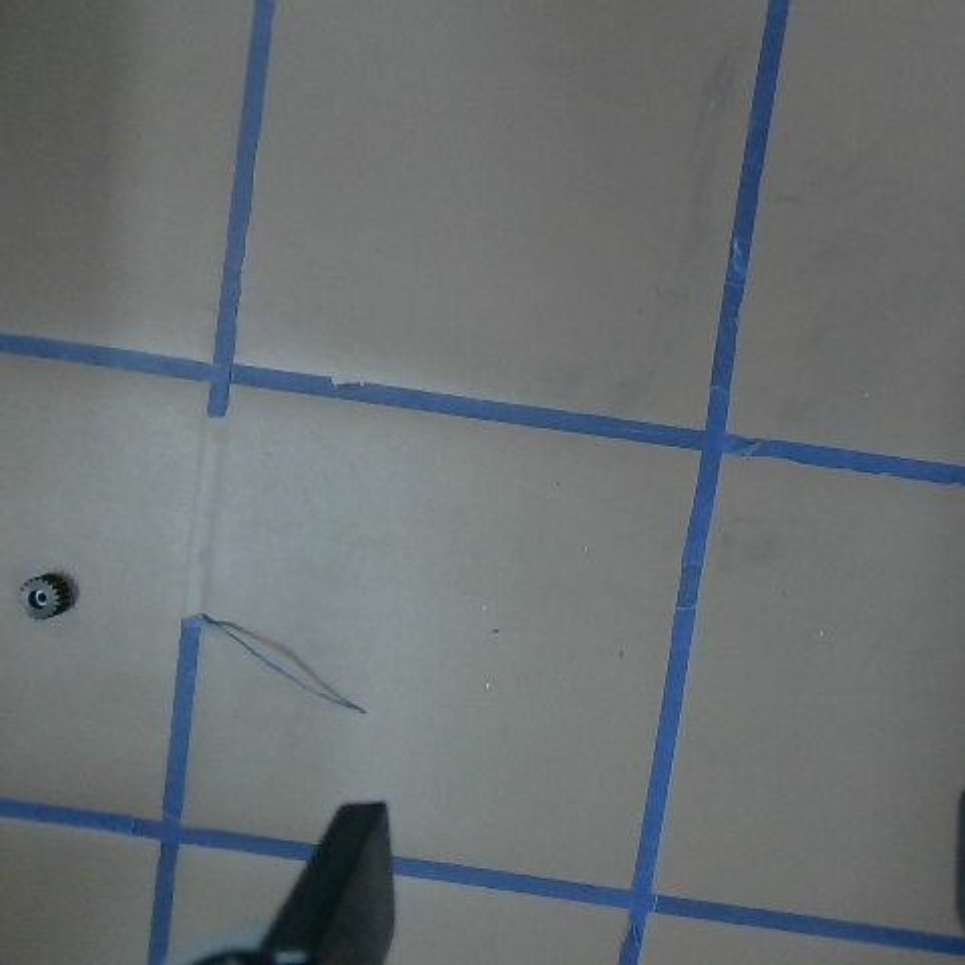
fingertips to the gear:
0.42 m
